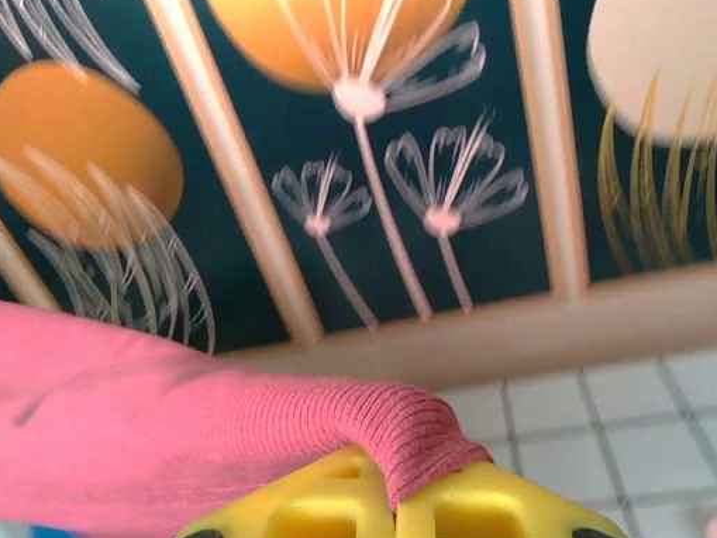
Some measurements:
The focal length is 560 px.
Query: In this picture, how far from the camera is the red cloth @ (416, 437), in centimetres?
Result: About 9.1 centimetres
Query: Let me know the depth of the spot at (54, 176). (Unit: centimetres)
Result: About 67.5 centimetres
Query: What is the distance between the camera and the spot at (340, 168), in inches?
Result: About 25.0 inches
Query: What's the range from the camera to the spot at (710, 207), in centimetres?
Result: About 61.6 centimetres
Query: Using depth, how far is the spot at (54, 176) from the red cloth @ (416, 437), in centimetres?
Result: About 70.7 centimetres
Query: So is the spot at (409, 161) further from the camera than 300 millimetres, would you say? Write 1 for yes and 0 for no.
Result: 1
